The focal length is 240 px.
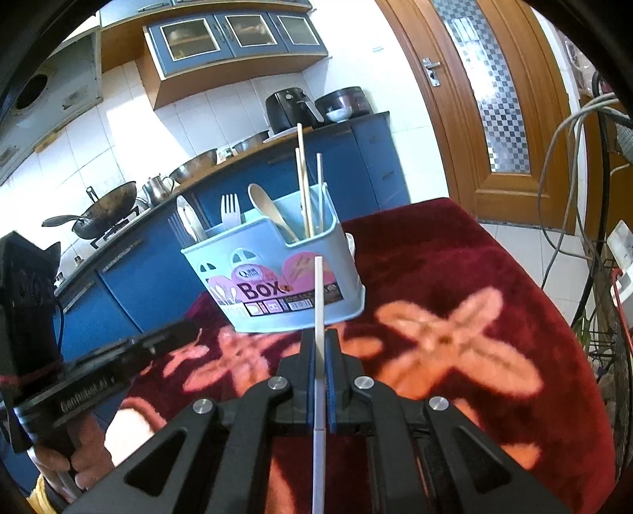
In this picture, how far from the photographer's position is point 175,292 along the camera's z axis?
0.662 meters

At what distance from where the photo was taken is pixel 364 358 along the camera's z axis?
21.0 centimetres

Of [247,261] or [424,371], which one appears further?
[247,261]

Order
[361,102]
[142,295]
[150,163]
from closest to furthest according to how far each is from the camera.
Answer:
[142,295], [150,163], [361,102]

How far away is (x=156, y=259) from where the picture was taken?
60.5cm

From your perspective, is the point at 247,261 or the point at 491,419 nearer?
the point at 491,419

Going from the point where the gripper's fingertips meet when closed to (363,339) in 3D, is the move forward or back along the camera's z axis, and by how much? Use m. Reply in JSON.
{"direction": "forward", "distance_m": 0.100}

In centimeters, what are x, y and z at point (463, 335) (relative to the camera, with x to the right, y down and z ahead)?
(13.0, 5.4, 18.3)

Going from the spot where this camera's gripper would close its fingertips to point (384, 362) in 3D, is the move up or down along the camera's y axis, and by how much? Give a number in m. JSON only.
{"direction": "down", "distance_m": 0.040}

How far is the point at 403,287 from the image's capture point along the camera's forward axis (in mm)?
278

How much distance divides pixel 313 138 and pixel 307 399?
1059mm

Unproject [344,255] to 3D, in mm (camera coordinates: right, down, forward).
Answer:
(28, -21, 254)

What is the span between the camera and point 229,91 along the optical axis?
106.9 centimetres

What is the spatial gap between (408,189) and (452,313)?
153.1 cm

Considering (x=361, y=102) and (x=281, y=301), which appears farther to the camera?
(x=361, y=102)

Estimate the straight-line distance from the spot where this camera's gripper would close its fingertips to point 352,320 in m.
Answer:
0.143

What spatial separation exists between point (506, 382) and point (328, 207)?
0.231m

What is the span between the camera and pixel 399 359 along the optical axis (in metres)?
0.192

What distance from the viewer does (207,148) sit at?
108.6 cm

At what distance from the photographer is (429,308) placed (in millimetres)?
232

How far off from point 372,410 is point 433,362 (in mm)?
136

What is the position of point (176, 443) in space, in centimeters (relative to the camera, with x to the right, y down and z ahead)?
(-4.2, 5.0, 5.0)

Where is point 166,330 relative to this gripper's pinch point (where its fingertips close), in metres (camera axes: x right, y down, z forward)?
(-0.098, -0.001, 0.002)

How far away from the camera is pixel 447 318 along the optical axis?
21.0 cm

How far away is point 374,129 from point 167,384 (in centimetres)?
146.4

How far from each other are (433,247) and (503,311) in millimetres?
155

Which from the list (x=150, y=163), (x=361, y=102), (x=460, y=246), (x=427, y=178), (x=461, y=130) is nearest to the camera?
(x=460, y=246)
